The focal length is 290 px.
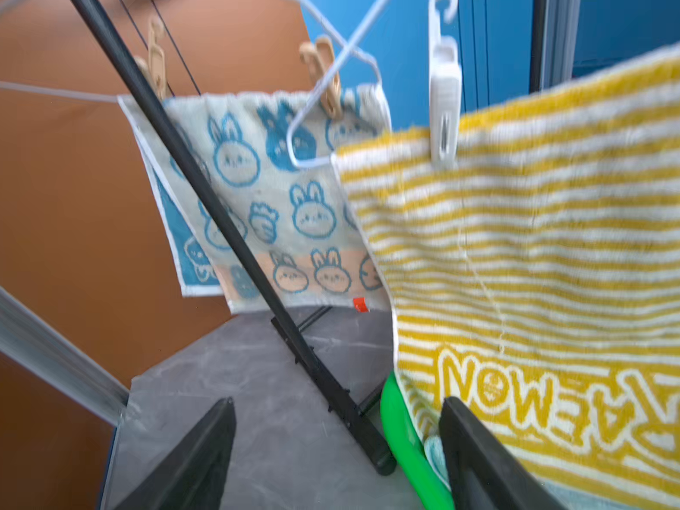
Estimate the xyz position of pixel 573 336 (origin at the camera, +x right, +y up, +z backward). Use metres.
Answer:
(0.190, -0.062, -0.238)

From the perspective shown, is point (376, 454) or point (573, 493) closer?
point (573, 493)

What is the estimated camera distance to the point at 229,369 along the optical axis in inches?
20.77

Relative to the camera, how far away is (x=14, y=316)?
44.9 centimetres

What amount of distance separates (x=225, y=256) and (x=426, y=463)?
0.29 m

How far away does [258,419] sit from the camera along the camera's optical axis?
0.44 meters

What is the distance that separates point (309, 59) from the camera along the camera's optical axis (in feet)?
0.66

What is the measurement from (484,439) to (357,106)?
22.3 cm

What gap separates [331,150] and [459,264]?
0.15 m

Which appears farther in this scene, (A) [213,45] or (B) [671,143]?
(A) [213,45]

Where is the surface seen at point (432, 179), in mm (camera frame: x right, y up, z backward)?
(61, 46, -189)

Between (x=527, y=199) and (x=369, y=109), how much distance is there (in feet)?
0.43

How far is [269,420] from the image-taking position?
0.43 m

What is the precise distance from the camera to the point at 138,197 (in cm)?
46.9

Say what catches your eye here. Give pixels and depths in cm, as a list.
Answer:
- clothespin (444, 102): 14.3 cm

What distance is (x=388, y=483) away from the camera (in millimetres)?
327

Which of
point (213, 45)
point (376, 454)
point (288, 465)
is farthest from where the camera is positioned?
point (213, 45)

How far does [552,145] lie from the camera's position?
0.511 ft
